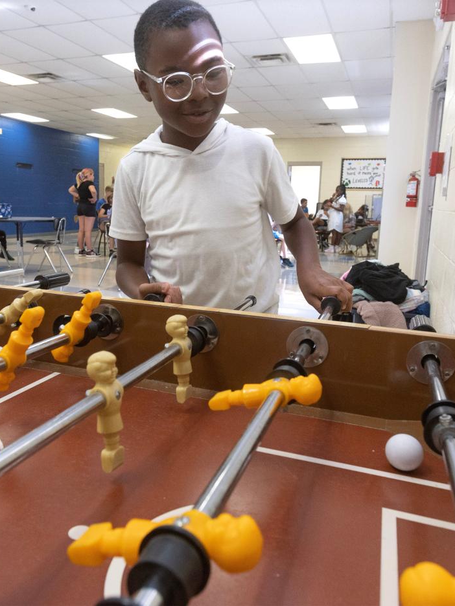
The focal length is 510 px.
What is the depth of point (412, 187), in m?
4.633
